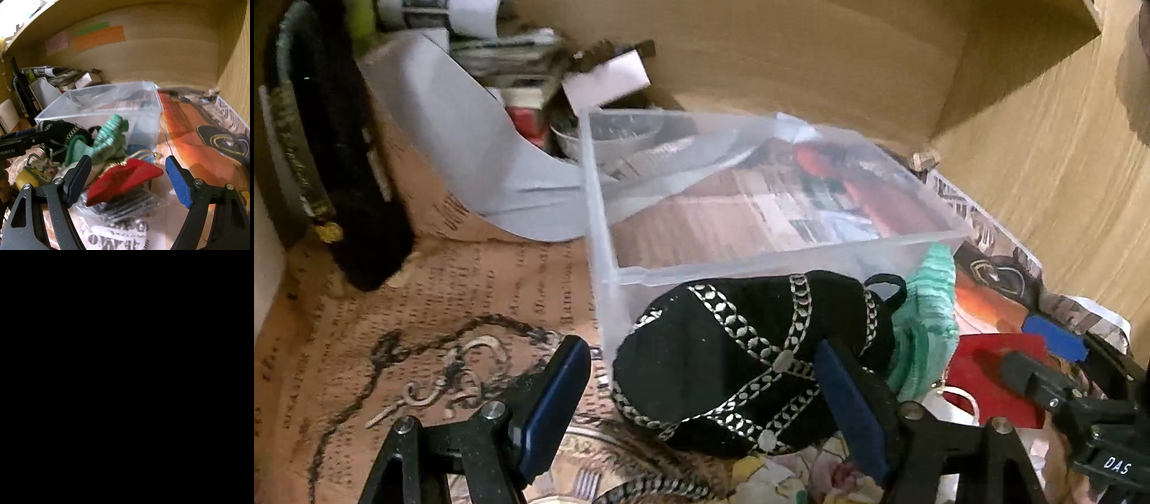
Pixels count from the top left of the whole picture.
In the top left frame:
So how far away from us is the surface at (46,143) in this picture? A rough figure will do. 18 centimetres.
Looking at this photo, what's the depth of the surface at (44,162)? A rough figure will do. 17 centimetres.
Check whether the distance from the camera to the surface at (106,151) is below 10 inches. Yes.
